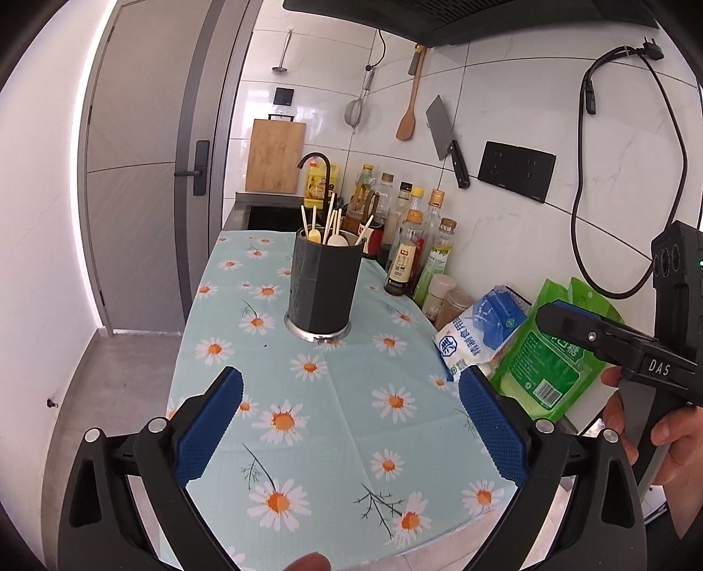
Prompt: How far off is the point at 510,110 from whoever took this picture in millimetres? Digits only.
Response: 376

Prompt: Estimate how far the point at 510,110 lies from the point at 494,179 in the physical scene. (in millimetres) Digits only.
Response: 158

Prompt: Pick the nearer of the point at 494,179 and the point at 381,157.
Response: point at 494,179

